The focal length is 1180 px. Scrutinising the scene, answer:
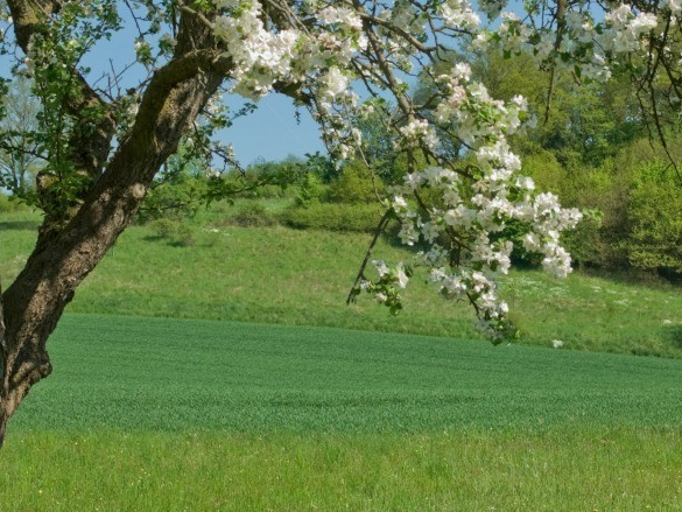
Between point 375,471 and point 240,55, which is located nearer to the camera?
point 240,55

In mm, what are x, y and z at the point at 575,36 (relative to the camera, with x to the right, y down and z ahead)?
(1047, -980, 5179)

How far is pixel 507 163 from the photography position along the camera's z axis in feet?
14.8

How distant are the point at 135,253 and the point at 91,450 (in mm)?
45327

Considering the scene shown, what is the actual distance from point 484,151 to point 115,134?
125 inches

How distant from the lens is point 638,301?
55.8 meters

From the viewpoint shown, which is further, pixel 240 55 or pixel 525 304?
pixel 525 304

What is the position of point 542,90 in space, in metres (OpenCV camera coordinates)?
(1.45, -1.19, 8.38)

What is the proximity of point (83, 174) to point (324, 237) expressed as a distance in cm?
5661

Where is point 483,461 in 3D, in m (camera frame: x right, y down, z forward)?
(1.87, 2.69, 15.45)

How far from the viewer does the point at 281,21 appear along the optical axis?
500 cm

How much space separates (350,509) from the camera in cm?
1205

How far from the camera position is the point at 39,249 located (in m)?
6.18

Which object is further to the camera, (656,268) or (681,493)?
(656,268)

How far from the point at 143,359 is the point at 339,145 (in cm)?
3036

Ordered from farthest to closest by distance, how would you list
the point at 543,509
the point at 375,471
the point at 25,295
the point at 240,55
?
the point at 375,471 > the point at 543,509 > the point at 25,295 > the point at 240,55

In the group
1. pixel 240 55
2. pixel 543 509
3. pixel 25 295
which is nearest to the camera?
pixel 240 55

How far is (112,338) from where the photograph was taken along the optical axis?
133 ft

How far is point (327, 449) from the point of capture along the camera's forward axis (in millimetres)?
16352

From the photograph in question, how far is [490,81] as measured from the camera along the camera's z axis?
257 inches

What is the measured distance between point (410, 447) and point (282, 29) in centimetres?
1232

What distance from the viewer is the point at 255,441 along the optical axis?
17.7 metres

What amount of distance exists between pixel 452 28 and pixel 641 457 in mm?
11815
